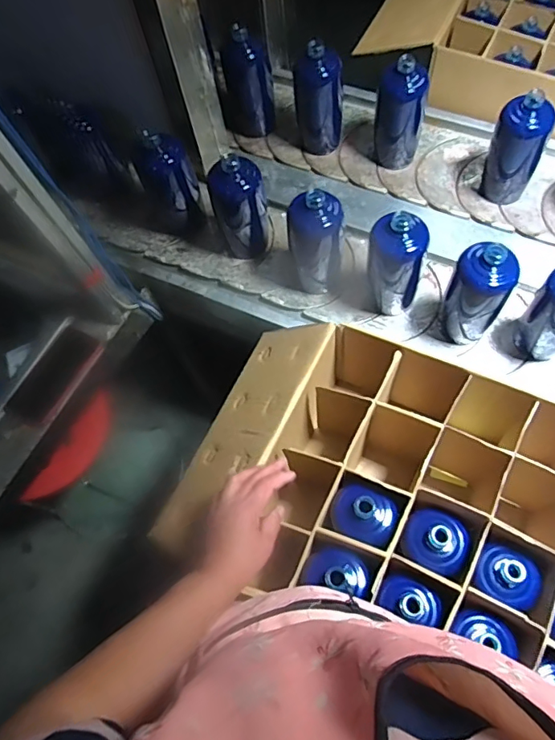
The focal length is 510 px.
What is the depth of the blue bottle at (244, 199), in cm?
81.6
